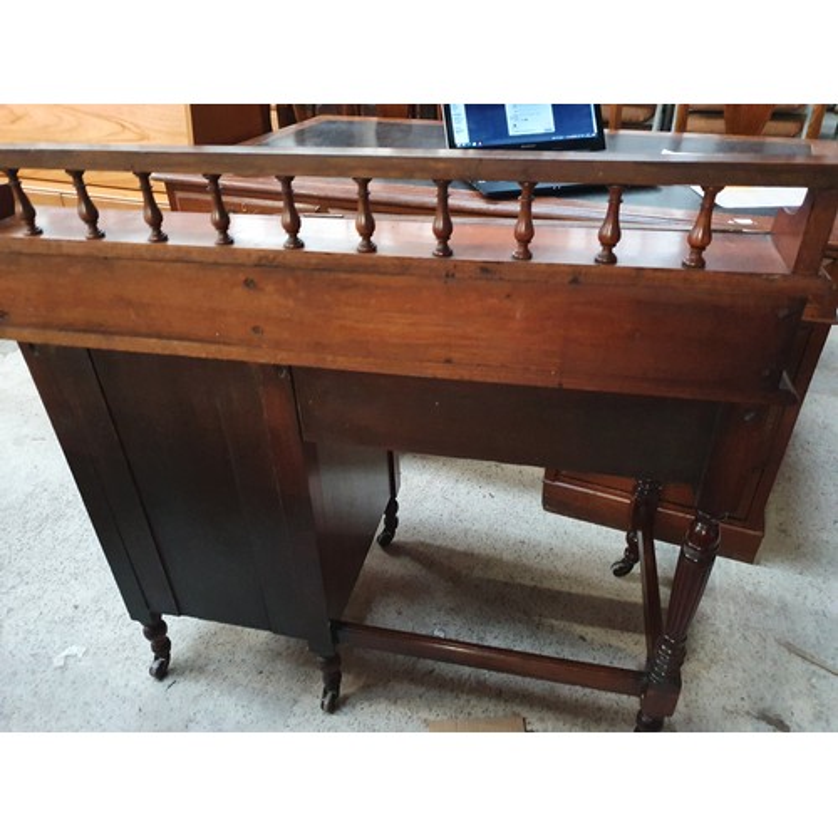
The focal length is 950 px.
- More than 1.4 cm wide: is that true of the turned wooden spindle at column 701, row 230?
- yep
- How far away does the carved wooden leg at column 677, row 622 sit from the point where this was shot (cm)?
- around 157.1 cm
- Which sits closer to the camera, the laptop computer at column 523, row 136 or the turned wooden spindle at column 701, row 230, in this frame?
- the turned wooden spindle
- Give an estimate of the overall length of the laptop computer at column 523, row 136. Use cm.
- around 31.9 cm
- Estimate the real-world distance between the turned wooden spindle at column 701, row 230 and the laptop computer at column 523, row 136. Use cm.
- around 78.9 cm
